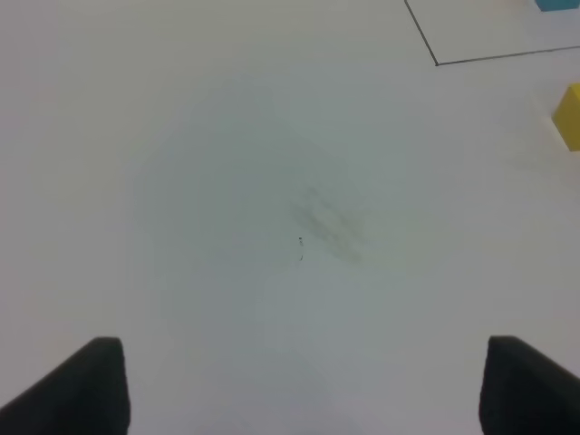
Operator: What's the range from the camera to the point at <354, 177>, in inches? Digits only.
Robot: 17
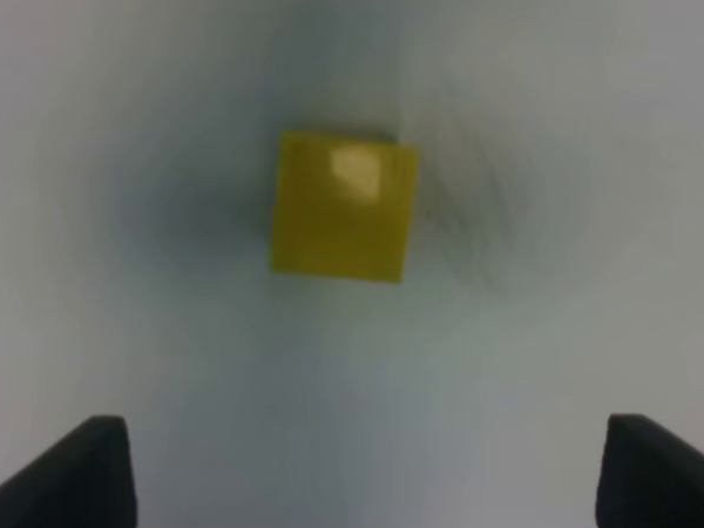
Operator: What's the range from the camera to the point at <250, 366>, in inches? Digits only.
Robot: 10
